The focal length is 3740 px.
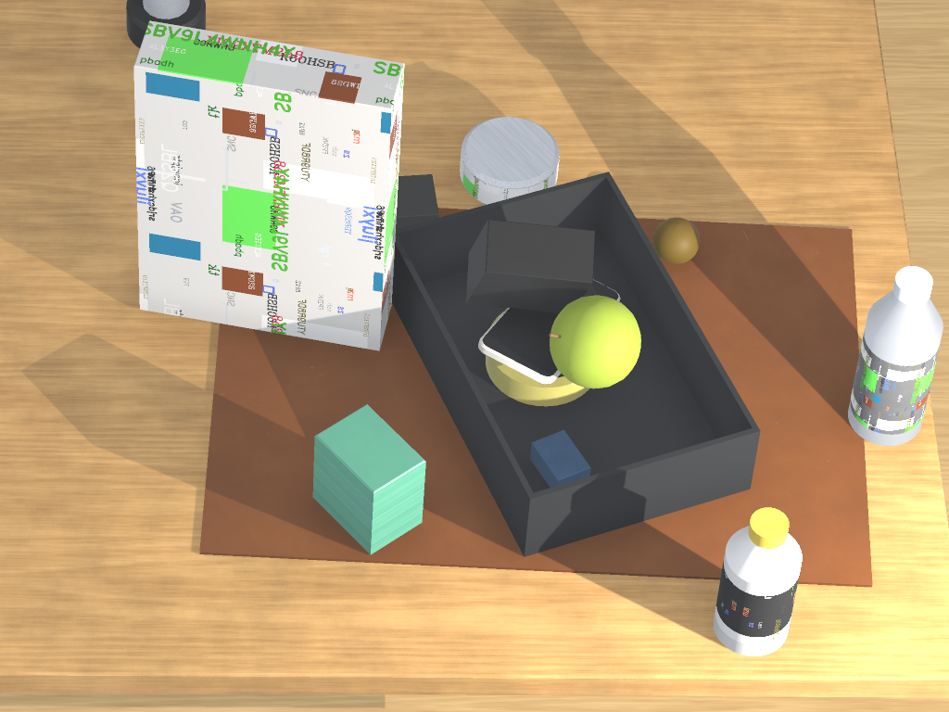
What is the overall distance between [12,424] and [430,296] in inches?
14.59

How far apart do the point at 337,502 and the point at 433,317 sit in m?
0.180

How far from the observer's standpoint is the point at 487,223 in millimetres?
3010

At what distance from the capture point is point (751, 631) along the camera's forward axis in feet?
9.555

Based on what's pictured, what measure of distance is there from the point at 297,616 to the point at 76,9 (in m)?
0.701

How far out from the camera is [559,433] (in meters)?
3.036

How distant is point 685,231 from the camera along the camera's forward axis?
316.9 cm

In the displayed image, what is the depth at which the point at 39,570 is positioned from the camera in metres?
2.955

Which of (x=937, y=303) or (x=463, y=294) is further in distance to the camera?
(x=937, y=303)

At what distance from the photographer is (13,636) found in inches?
114.66

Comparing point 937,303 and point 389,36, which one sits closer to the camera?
point 389,36

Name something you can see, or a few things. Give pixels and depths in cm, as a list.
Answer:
- box (267, 184): 298.5 cm

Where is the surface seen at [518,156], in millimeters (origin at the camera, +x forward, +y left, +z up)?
(3224, -38, 172)

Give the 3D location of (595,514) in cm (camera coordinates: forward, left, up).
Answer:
(297.9, -9.6, -12.6)

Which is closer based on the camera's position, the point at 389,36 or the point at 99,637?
the point at 99,637

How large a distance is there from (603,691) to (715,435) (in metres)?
0.260

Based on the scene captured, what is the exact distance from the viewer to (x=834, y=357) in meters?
3.137

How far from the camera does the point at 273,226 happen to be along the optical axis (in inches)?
118.97
